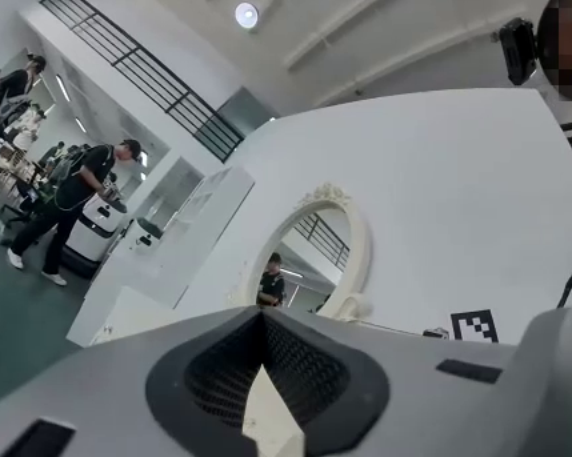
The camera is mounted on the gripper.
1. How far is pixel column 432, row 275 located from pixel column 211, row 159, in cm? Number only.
382.0
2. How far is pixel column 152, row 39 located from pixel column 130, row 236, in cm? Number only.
413.0
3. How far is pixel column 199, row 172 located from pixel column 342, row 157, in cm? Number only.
309.7
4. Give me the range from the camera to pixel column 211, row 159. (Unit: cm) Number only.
351.8
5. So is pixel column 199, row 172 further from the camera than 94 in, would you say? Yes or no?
yes
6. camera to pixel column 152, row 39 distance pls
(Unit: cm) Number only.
254.4
